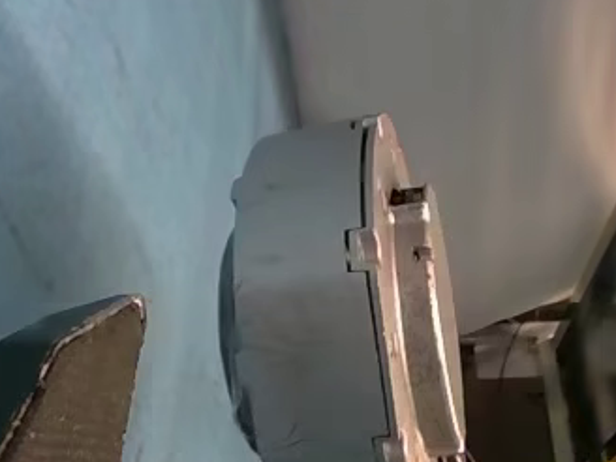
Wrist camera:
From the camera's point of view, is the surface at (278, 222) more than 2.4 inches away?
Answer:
Yes
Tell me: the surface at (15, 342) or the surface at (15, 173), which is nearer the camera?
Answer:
The surface at (15, 342)
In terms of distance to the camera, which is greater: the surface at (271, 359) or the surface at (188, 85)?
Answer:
The surface at (188, 85)
